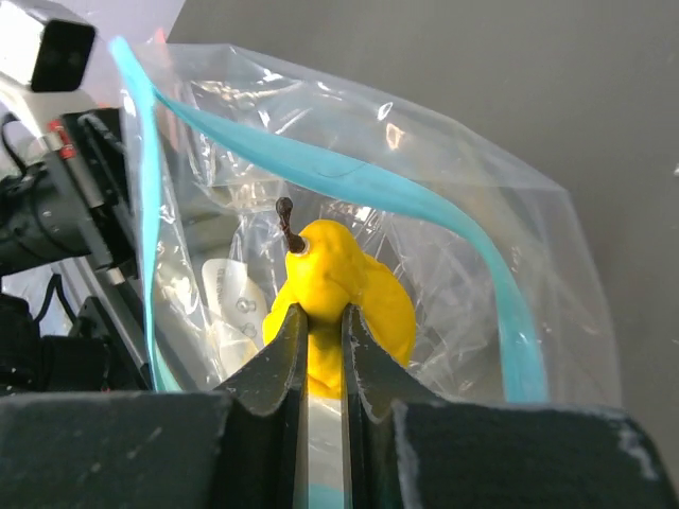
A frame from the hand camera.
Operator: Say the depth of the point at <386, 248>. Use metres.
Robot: Around 0.268 m.
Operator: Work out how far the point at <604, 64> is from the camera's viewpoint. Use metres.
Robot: Around 0.221 m.
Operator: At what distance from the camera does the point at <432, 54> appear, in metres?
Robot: Around 0.288 m.
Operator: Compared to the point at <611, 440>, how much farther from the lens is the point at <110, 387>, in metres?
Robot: Around 0.393 m.
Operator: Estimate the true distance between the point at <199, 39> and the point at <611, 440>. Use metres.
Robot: Around 0.570 m.
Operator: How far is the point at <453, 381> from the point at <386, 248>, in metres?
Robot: Around 0.090 m.
